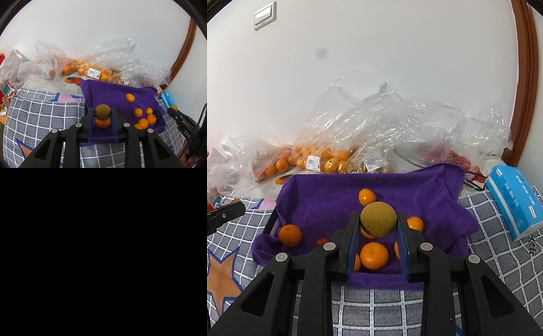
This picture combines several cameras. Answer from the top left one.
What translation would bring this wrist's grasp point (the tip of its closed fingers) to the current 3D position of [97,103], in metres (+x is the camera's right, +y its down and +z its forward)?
(-0.014, 0.012, 0.136)

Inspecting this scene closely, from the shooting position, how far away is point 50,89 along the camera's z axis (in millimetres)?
247

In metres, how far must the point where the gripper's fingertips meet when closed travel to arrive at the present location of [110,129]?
0.12

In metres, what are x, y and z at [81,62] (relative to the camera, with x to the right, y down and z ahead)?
(-0.095, -0.122, 0.339)

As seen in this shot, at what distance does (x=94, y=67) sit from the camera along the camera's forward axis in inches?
13.53

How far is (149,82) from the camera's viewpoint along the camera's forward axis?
37.2 centimetres

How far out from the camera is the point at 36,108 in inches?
7.15

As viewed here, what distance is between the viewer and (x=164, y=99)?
368 mm

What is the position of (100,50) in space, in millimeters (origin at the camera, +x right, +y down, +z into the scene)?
(-9, -164, 304)

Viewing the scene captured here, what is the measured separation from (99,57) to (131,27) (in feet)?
0.74

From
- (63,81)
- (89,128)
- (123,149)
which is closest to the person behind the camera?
(89,128)

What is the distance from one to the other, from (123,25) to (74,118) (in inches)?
16.82

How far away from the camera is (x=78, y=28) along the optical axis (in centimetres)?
26.3

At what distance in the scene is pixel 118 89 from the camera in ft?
1.06

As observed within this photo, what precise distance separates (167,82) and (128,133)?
1.881 feet

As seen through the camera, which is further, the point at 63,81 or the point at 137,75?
the point at 137,75

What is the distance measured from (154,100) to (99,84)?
277 millimetres

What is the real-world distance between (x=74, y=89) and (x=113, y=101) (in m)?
0.15

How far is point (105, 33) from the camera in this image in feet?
0.99

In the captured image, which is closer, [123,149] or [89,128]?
[89,128]

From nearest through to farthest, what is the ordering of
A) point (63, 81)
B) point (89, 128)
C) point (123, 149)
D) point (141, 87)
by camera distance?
point (89, 128)
point (123, 149)
point (63, 81)
point (141, 87)

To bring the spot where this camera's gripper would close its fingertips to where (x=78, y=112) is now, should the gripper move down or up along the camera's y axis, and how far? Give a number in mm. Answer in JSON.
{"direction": "down", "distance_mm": 32}

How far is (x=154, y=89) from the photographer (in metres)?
0.38

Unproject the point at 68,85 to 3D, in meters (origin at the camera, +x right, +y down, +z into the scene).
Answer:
(-0.128, -0.018, 0.287)

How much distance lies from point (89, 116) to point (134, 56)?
14.71 inches

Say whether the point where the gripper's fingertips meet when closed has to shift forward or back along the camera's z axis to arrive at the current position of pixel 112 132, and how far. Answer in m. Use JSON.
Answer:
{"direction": "forward", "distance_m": 0.077}
